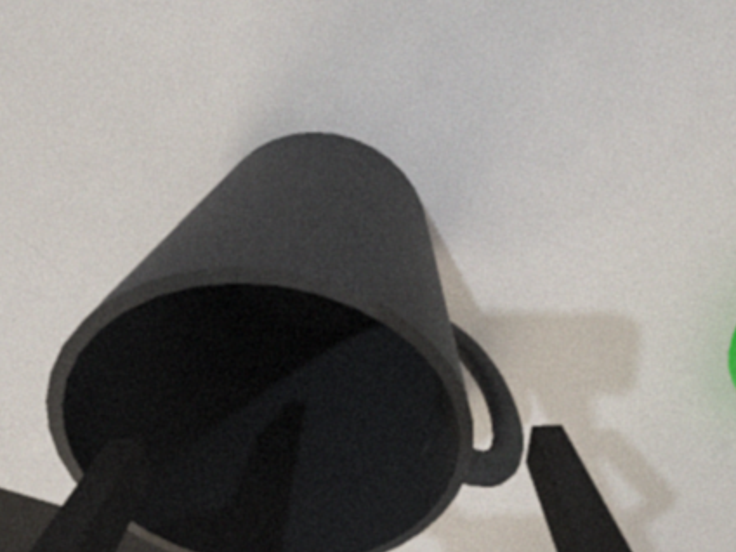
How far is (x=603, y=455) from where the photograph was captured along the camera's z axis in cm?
25.3

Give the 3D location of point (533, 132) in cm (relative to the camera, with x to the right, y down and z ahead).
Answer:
(6.2, -5.3, 17.5)

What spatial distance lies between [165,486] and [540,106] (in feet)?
0.553

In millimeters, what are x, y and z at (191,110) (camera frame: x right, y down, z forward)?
(-62, -59, 175)

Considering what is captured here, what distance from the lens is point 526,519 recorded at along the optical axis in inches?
11.00

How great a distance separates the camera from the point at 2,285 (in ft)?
0.693

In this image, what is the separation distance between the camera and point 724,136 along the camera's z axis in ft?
0.569

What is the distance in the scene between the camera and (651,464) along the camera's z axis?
0.255 m

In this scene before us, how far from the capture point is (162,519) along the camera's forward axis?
118mm

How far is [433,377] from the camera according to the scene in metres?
0.137

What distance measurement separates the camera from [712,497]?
26.7 centimetres
